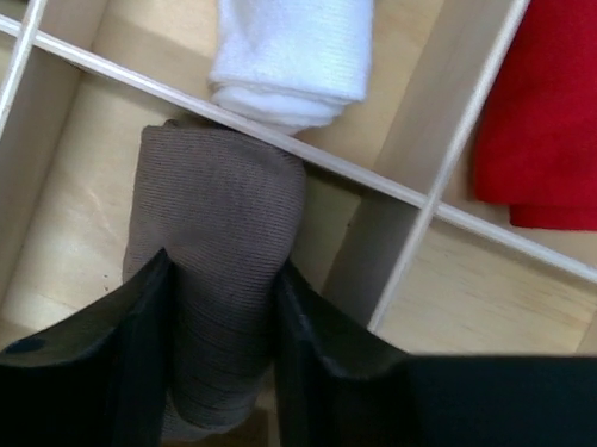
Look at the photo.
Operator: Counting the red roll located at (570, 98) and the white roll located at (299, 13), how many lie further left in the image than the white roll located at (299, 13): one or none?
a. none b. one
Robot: a
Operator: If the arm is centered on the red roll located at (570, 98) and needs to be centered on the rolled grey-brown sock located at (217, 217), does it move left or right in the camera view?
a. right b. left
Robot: b
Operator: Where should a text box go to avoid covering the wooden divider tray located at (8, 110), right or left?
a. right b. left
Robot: a
